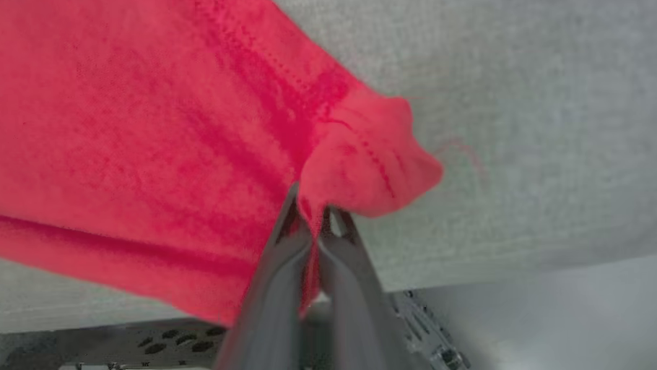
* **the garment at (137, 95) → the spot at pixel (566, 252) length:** 0.160 m
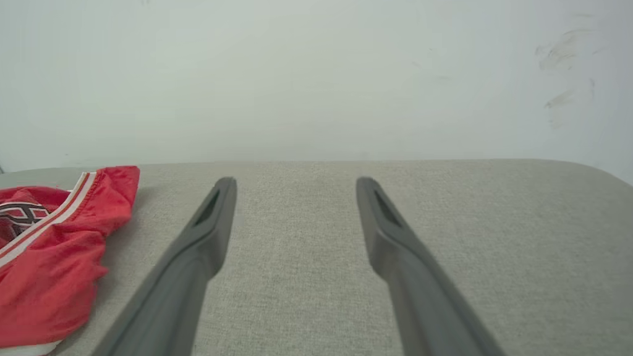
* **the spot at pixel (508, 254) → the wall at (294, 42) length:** 0.467 m
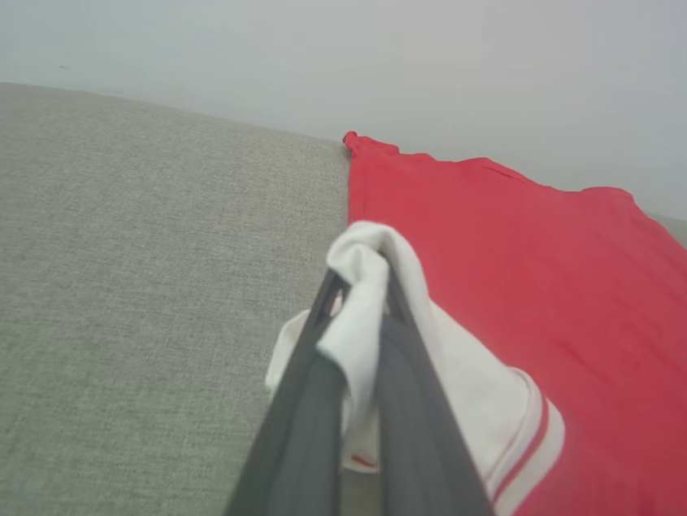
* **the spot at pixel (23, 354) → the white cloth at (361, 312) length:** 0.167 m
